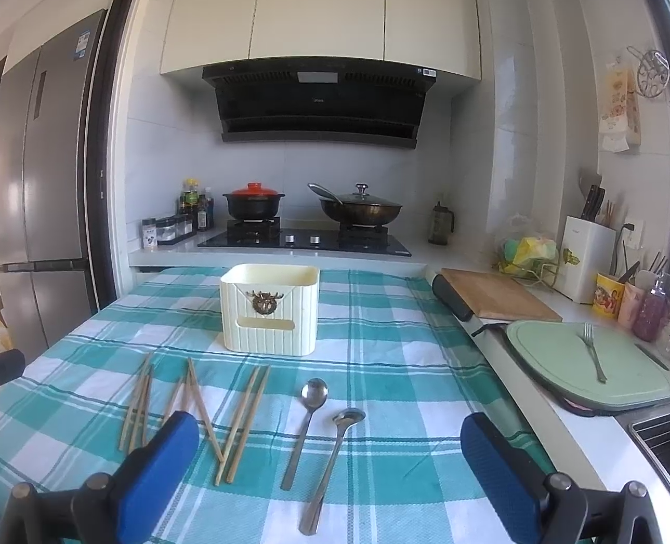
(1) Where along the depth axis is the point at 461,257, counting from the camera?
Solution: roughly 1163 mm
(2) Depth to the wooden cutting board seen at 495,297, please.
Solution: roughly 652 mm
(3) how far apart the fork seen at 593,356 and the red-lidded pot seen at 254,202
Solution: roughly 1154 mm
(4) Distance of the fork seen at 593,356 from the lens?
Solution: roughly 406 mm
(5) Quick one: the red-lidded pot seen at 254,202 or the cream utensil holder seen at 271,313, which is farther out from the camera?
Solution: the red-lidded pot
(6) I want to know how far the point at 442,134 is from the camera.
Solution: roughly 1410 mm
